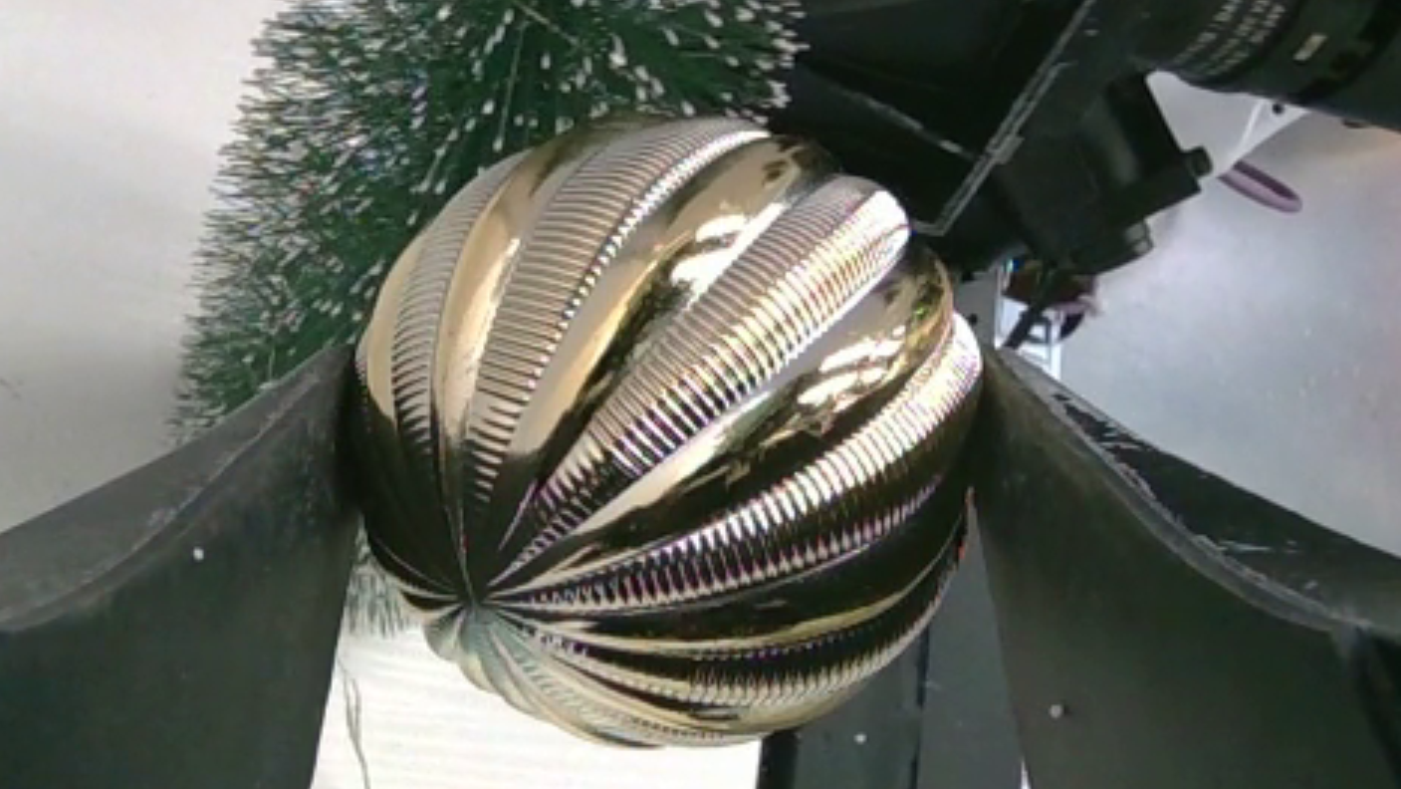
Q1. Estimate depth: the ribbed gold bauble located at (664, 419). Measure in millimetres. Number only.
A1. 116

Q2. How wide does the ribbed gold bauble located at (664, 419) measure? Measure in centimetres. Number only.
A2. 6.9

